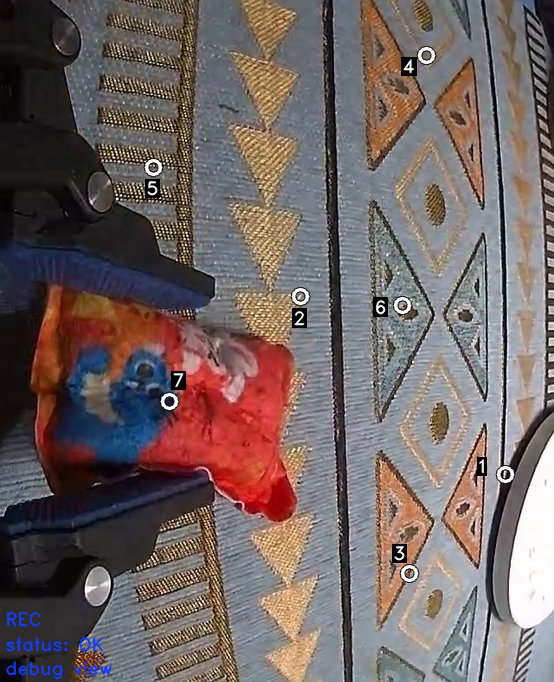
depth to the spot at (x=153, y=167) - 14.4 cm
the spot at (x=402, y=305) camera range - 21.6 cm
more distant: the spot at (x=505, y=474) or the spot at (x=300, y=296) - The spot at (x=505, y=474)
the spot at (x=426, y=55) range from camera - 22.2 cm
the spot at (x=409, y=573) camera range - 22.9 cm
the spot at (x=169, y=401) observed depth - 11.6 cm
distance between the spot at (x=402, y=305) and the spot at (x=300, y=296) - 5.6 cm
